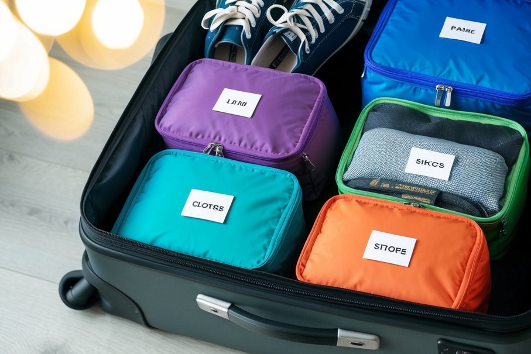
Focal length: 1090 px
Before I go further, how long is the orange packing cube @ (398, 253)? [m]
~0.23 m
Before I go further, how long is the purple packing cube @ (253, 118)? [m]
~0.24 m
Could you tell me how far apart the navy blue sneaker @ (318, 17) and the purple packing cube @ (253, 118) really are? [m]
~0.21 m
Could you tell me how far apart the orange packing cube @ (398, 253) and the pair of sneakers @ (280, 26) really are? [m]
~0.42 m
